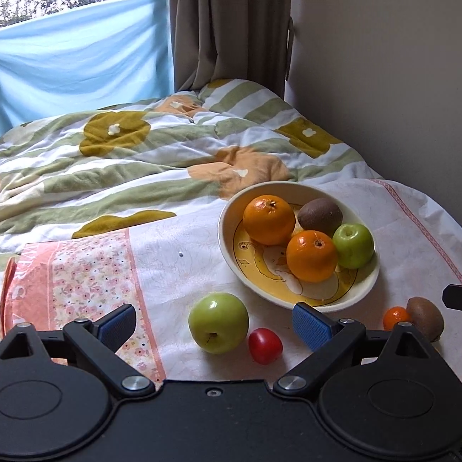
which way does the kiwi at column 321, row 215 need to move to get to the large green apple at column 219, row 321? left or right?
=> left
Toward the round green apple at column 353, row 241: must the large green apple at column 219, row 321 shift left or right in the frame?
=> right
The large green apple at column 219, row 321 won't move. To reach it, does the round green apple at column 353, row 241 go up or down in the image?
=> down
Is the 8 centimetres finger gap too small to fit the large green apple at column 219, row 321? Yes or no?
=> no
